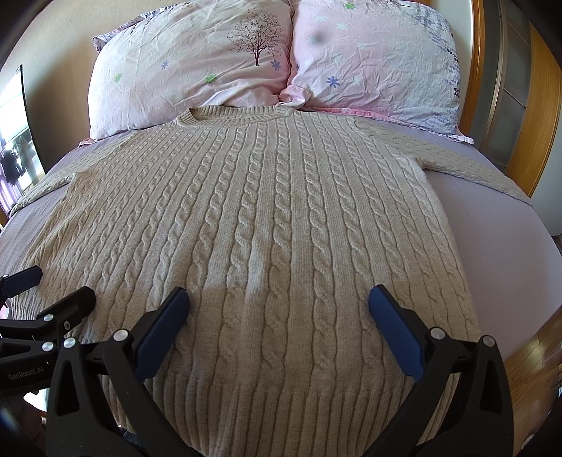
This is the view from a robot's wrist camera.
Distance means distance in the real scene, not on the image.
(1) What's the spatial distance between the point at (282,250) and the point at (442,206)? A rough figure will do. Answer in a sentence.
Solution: It's about 174 mm.
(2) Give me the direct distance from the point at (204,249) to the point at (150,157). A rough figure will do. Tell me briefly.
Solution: About 198 mm.
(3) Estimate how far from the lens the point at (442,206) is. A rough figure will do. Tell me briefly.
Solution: 175 mm, roughly.
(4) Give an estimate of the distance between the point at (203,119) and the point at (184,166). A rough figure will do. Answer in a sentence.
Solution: I'd say 187 mm.
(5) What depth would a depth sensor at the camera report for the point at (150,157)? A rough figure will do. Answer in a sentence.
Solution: Its depth is about 238 mm.
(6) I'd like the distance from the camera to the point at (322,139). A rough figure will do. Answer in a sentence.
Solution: It's about 259 mm away.
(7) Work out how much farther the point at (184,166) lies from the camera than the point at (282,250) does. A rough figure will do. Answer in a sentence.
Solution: That's about 79 mm.
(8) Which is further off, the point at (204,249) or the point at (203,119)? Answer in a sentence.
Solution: The farther one is the point at (203,119).
